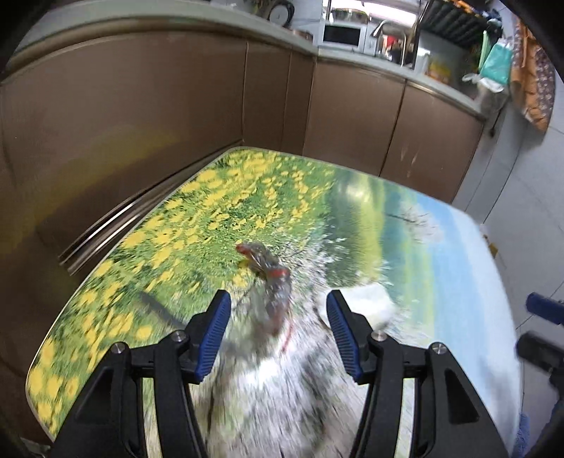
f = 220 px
<question>How far apart are the point at (320,212) and the point at (350,302) in real space, point to point, in mm?</question>
<answer>148</answer>
<question>What depth would a depth sensor at the camera report for the point at (170,356), in mm?</question>
<answer>63</answer>
<question>The point at (167,154) further away than the point at (320,212)? (yes/no)</question>
<answer>yes</answer>
<question>Can you tell me which is farther away, the point at (175,399) or the point at (388,171)?</question>
<answer>point at (388,171)</answer>
<question>Is the gap between the camera and the point at (350,302) smaller than 310 millimetres? (yes/no)</question>
<answer>yes</answer>
<question>What distance separates the point at (406,369) from the camera, in mm?</question>
<answer>61</answer>
<question>need distance the point at (175,399) to the point at (167,154)
(Unit: mm)</question>
<answer>427</answer>
